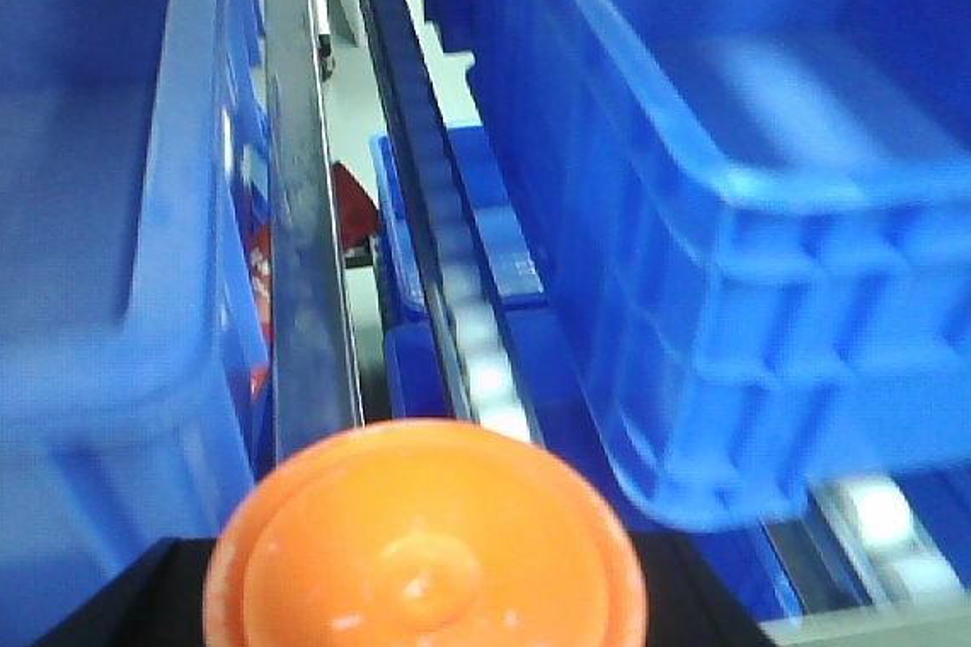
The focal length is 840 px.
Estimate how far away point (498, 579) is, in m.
0.084
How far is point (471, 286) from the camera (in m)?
0.449
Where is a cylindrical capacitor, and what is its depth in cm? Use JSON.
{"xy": [426, 608], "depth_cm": 8.2}
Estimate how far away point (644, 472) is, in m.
0.351
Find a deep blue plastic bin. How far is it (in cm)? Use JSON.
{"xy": [704, 271], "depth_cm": 27.1}
